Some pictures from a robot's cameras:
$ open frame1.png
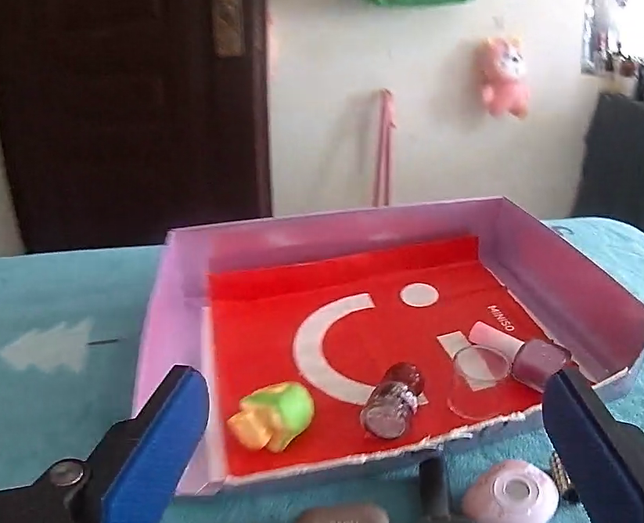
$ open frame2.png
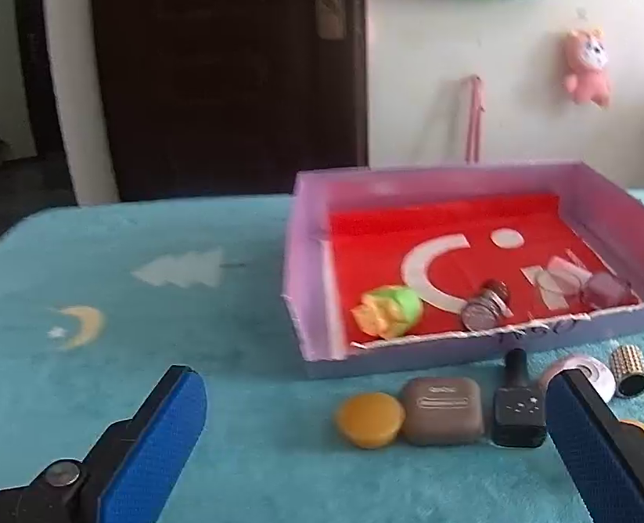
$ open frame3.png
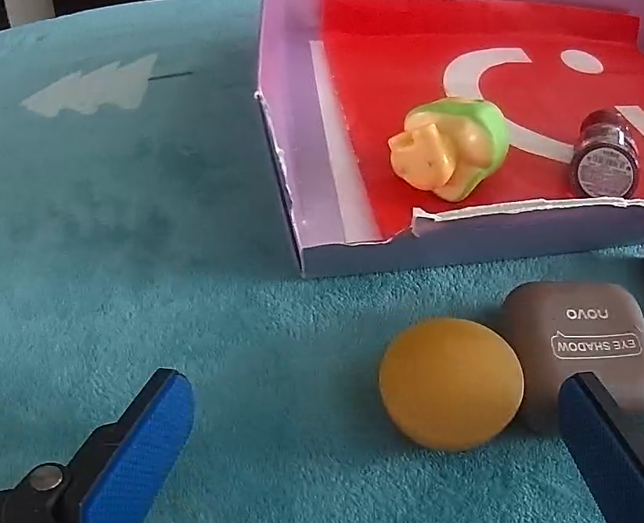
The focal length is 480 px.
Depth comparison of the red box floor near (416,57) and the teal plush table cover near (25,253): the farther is the red box floor.
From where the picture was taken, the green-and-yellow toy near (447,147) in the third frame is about 15.6 cm away.
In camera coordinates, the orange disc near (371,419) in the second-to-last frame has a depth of 26.7 cm.
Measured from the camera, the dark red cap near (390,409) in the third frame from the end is 26.5 cm away.
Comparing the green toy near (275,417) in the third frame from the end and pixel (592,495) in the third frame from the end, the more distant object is the green toy near (275,417) in the third frame from the end.
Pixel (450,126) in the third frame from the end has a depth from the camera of 136.4 cm.
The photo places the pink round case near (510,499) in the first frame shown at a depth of 20.7 cm.
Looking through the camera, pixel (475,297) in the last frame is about 15.3 cm away.
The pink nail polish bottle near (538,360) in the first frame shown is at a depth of 30.1 cm.
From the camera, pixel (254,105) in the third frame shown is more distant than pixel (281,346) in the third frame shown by 9.2 cm.
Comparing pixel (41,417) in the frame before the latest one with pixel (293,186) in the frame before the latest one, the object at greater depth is pixel (293,186) in the frame before the latest one.
